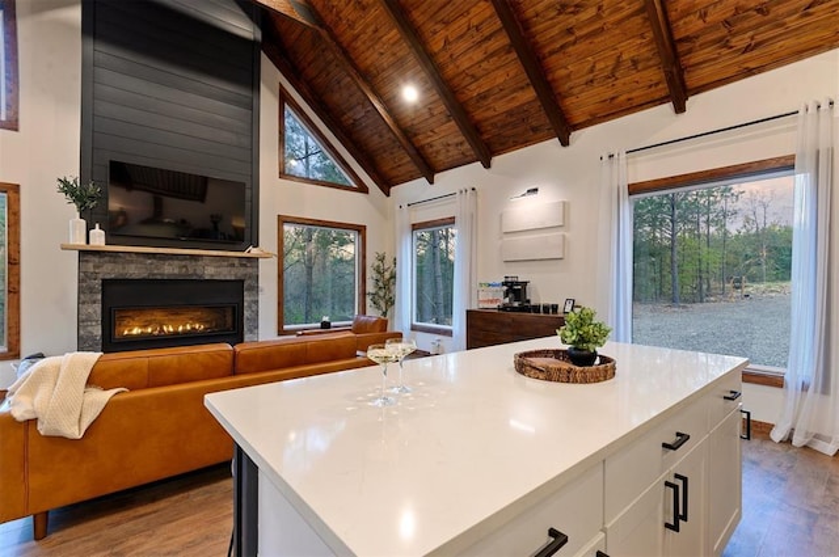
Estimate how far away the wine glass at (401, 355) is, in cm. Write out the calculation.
Endpoints: (400, 339), (400, 393)
Real span ≈ 18.4 cm
Span in pixels = 393 − 339 = 54 px
Focal length ≈ 390 px
Depth = focal length × real span ÷ span in pixels = 390 × 18.4 ÷ 54 = 132.9 cm
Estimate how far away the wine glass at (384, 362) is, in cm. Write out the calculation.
Endpoints: (381, 345), (381, 406)
Real span ≈ 19.6 cm
Span in pixels = 406 − 345 = 61 px
Depth = focal length × real span ÷ span in pixels = 390 × 19.6 ÷ 61 = 125.3 cm
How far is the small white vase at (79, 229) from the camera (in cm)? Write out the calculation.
Endpoints: (78, 216), (78, 244)
Real span ≈ 29.3 cm
Span in pixels = 244 − 216 = 28 px
Depth = focal length × real span ÷ span in pixels = 390 × 29.3 ÷ 28 = 408.1 cm
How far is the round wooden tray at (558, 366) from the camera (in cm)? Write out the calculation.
Endpoints: (513, 360), (616, 373)
Real span ≈ 38.5 cm
Span in pixels = √((616 − 513)² + (373 − 360)²) = 104 px
Depth = focal length × real span ÷ span in pixels = 390 × 38.5 ÷ 104 = 144.4 cm
